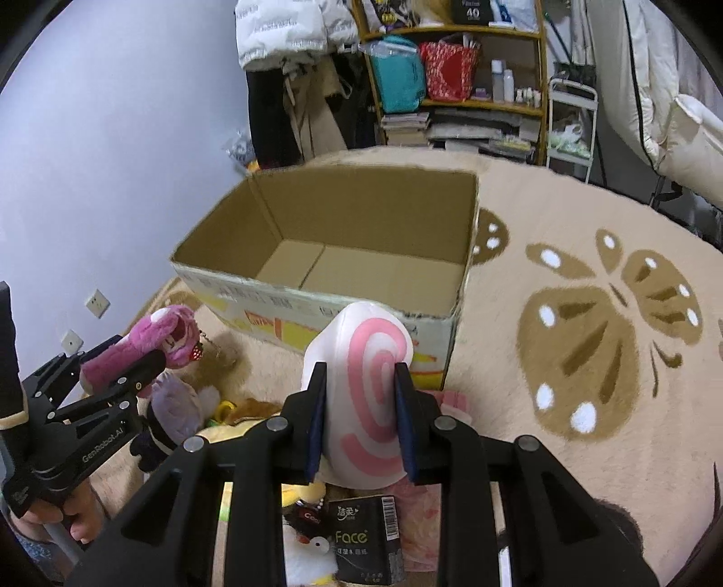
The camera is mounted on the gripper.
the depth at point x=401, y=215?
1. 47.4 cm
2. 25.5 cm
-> 2
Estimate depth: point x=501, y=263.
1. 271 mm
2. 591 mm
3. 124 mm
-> 1
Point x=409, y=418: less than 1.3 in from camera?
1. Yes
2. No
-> 2
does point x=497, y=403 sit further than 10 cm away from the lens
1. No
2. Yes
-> 2
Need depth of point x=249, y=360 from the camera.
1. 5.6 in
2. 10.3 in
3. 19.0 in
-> 2
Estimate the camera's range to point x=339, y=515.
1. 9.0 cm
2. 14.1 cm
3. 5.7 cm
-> 2
